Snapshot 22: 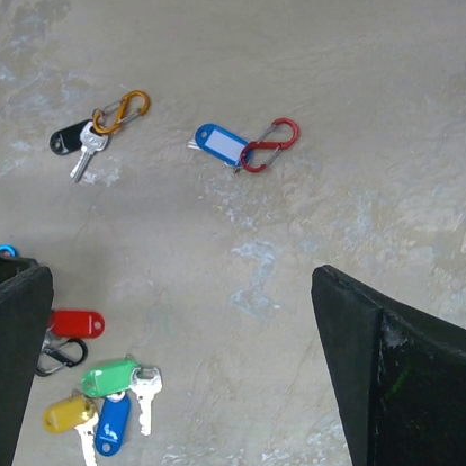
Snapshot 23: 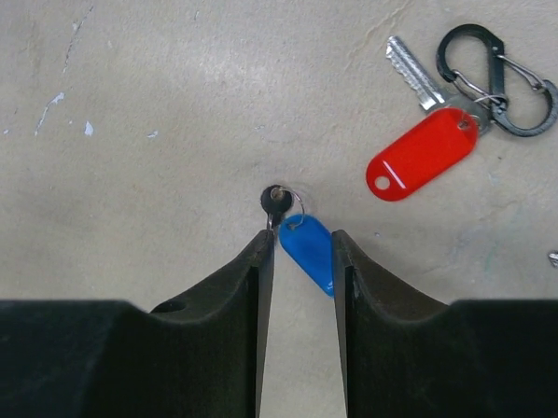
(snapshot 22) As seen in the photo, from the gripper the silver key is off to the left.
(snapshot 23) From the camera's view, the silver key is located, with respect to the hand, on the right.
